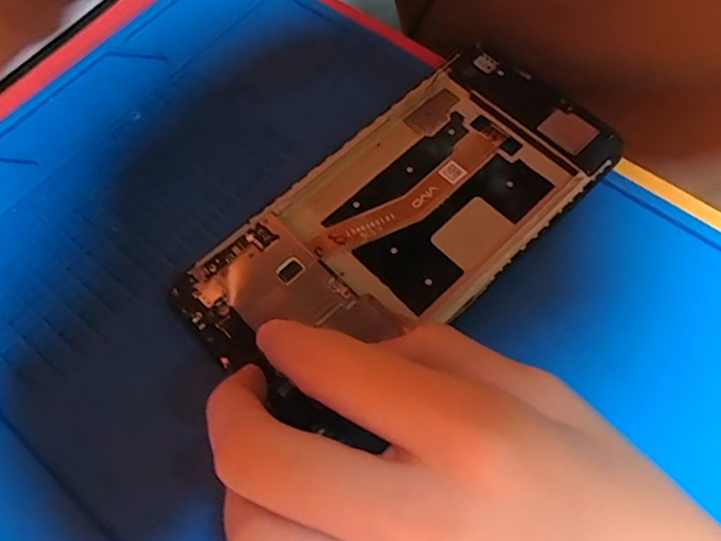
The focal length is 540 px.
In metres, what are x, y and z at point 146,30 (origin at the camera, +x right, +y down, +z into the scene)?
(-0.089, -0.099, 0.224)

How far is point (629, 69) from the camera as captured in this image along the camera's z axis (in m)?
0.26

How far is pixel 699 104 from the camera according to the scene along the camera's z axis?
244 millimetres

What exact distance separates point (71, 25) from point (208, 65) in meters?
0.07

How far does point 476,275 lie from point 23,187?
0.16 metres

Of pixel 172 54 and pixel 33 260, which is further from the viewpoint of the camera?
pixel 172 54

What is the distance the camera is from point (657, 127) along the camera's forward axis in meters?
0.27

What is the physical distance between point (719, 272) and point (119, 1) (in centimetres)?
25.8

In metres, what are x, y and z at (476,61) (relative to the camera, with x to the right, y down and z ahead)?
(0.043, -0.078, 0.202)

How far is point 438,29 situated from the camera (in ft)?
1.03

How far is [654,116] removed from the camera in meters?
0.27

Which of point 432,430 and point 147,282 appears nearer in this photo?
point 432,430

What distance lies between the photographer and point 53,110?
0.21 m

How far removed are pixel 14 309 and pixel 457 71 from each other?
6.84 inches

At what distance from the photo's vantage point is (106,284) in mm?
178

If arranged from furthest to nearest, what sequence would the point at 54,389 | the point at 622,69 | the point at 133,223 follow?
1. the point at 622,69
2. the point at 133,223
3. the point at 54,389

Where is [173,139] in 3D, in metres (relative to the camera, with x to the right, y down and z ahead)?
(-0.070, -0.049, 0.203)

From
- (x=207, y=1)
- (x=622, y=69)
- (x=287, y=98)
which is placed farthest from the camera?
(x=622, y=69)

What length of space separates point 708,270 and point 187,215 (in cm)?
17.7

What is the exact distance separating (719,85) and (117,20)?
25.7 centimetres

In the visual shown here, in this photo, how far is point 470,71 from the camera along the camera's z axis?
0.20 meters

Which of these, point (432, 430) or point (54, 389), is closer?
point (432, 430)

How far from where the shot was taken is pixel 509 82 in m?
0.20
